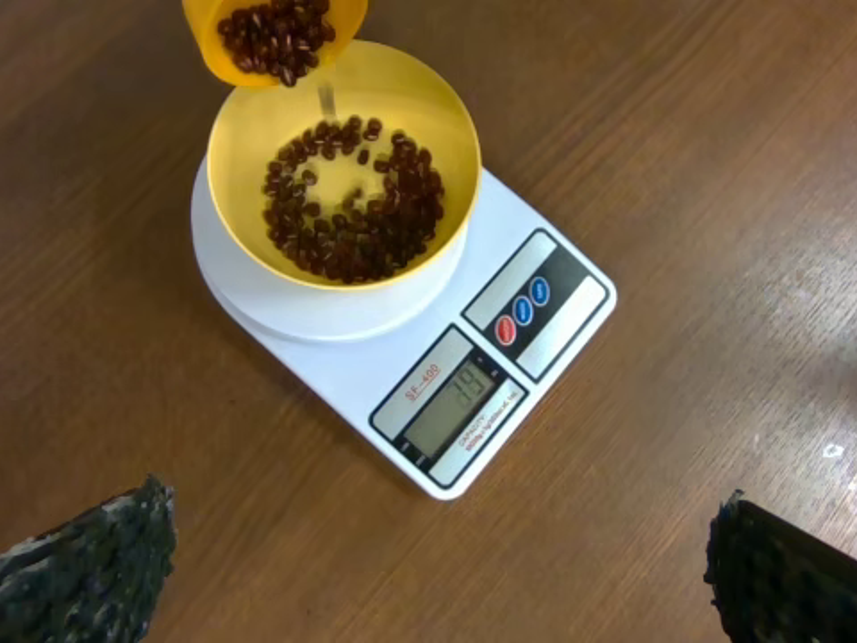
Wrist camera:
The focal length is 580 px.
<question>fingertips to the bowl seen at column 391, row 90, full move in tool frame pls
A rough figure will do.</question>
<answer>In the end effector's own frame, reaching the bowl seen at column 391, row 90 takes a move of 3cm to the left, 5cm up and 24cm forward.</answer>
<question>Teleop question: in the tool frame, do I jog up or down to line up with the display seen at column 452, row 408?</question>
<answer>To aim directly at the display seen at column 452, row 408, the end effector must shift, in its own frame, down.</answer>
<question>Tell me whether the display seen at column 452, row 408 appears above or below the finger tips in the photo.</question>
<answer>In the photo, the display seen at column 452, row 408 is above the finger tips.</answer>
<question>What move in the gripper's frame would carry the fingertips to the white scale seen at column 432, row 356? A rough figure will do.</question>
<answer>Using the gripper's own axes, the move from the fingertips to the white scale seen at column 432, row 356 is 1cm to the left, 8cm down and 19cm forward.</answer>
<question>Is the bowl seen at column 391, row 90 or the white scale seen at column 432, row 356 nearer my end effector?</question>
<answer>Among the bowl seen at column 391, row 90 and the white scale seen at column 432, row 356, the end effector's fingertips are closer to the white scale.</answer>
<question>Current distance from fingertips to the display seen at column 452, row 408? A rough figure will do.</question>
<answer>Distance from the claw tips to the display seen at column 452, row 408 is estimated at 21cm.</answer>
